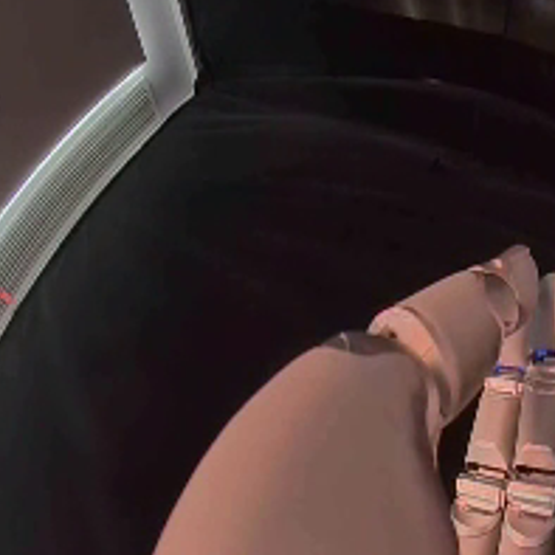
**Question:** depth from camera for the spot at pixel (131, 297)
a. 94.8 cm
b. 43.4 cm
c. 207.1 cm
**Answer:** a

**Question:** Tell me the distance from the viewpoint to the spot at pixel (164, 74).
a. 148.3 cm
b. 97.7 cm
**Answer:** a

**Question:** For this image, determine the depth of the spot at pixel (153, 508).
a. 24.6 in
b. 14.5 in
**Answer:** a

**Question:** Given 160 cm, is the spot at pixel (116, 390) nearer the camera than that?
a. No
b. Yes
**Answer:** b

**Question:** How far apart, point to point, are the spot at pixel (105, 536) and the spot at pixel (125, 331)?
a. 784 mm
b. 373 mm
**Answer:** b

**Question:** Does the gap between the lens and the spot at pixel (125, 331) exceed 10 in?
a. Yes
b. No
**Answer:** a

